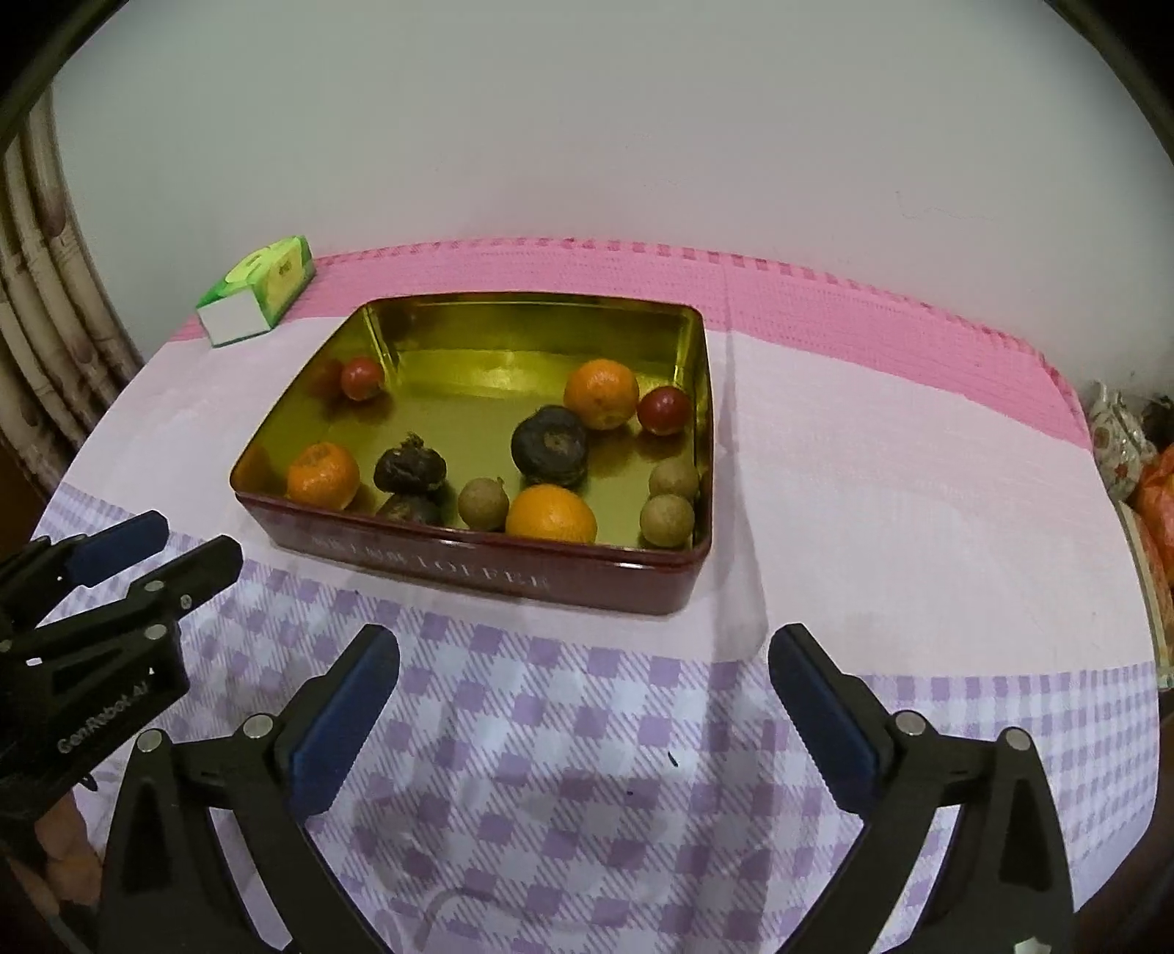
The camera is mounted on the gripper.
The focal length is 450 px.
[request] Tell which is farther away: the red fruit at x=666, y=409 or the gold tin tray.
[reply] gold tin tray
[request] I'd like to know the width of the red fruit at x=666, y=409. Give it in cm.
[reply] 2.9
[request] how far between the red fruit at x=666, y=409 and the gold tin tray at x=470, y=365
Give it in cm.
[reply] 14.3
